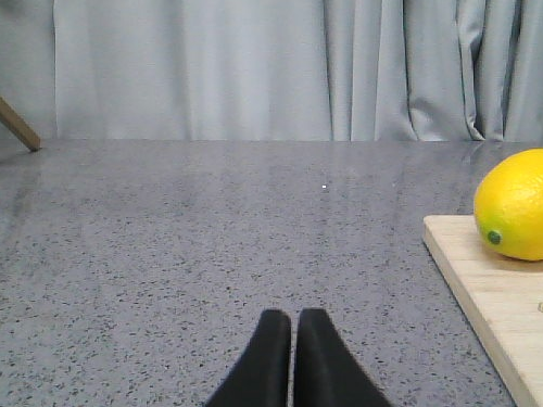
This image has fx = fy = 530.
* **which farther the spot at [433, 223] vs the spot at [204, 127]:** spot at [204, 127]
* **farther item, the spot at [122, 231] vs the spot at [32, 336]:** spot at [122, 231]
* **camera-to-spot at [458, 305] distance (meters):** 0.323
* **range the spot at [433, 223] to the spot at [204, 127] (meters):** 0.418
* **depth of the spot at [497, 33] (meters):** 0.657
